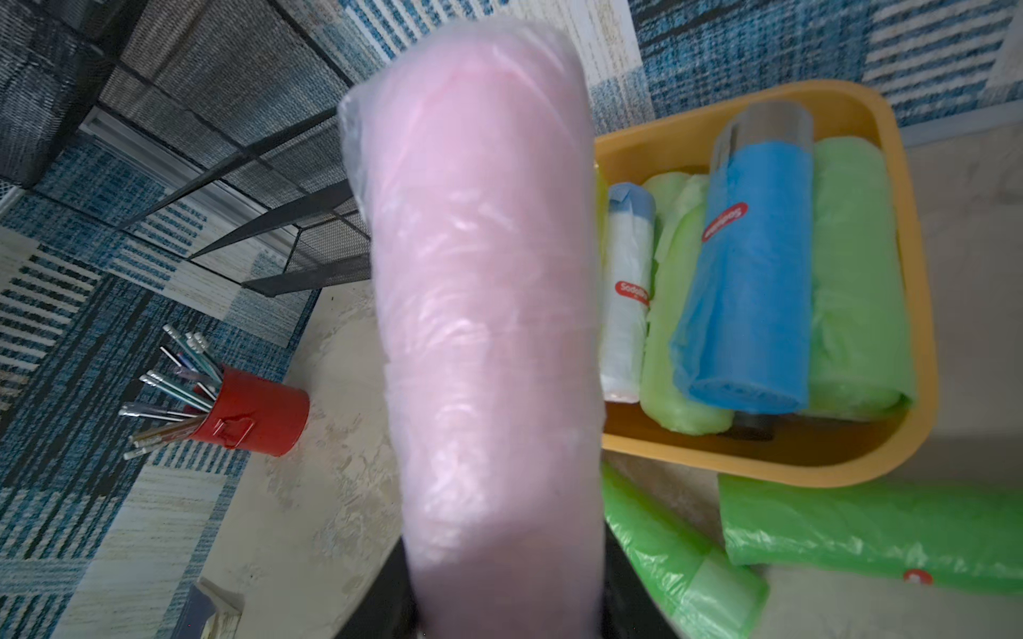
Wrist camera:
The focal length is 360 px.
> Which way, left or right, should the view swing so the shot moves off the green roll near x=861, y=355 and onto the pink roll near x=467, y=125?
Left.
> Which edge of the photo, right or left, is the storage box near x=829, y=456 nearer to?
Right.
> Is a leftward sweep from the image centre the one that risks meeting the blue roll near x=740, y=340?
No.
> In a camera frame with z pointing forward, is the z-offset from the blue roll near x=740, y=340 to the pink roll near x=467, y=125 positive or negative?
Negative.
